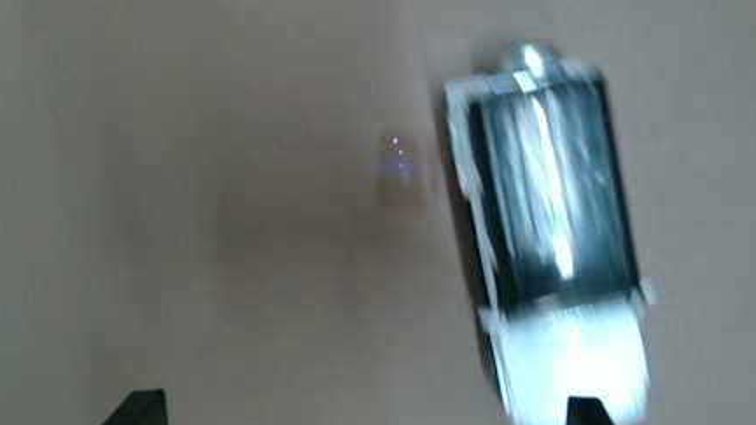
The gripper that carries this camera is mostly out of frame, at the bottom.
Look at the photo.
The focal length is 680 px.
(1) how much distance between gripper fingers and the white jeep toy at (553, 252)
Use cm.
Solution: 8.3
